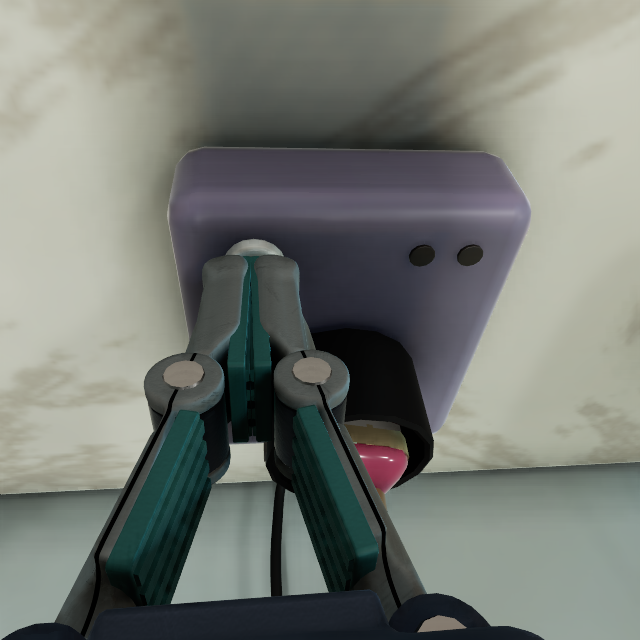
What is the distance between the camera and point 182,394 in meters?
0.10

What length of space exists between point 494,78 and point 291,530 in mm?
281

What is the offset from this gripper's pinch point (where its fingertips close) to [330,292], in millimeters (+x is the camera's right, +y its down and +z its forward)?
(21, -9, 30)

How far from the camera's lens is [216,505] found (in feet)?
1.13

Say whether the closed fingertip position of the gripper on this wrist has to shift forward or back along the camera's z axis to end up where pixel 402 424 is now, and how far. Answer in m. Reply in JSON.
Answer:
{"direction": "forward", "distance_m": 0.022}

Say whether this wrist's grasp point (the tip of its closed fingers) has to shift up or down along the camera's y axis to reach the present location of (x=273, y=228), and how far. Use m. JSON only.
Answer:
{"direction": "up", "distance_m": 0.026}

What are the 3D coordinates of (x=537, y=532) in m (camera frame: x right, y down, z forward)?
(0.143, 0.140, 0.344)

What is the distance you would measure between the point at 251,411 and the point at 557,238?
0.16 metres

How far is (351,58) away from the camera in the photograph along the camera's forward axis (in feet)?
0.52

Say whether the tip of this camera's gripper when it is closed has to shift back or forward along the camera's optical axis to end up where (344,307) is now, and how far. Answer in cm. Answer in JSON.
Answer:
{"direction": "forward", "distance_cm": 3.6}

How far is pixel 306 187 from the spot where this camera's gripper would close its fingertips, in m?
0.04

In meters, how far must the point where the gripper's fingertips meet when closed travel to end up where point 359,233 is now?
0.04

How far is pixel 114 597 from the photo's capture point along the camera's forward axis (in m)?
0.07

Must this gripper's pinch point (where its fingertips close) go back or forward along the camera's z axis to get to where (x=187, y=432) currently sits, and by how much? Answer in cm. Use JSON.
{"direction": "back", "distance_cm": 4.6}

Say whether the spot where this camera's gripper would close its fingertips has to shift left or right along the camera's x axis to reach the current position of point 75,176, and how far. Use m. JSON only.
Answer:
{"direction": "left", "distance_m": 0.066}

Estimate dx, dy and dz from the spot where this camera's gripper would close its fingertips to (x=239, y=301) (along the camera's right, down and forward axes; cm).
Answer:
(-0.1, -0.5, -1.4)

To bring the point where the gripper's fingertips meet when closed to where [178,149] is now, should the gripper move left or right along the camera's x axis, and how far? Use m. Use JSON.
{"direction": "left", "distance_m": 0.030}

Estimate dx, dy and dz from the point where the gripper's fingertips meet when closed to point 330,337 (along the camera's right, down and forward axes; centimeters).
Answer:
(2.1, 0.5, 3.8)

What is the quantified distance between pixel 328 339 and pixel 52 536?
10.20 inches

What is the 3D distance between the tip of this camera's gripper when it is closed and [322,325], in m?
0.04
